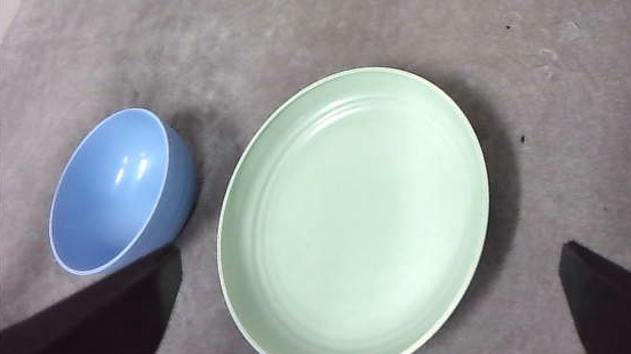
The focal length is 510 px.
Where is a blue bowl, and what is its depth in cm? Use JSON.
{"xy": [126, 188], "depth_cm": 46.3}
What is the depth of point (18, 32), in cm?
73.5
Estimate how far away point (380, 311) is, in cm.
31.6
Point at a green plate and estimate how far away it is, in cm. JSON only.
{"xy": [354, 210], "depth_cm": 35.1}
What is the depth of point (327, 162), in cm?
37.3
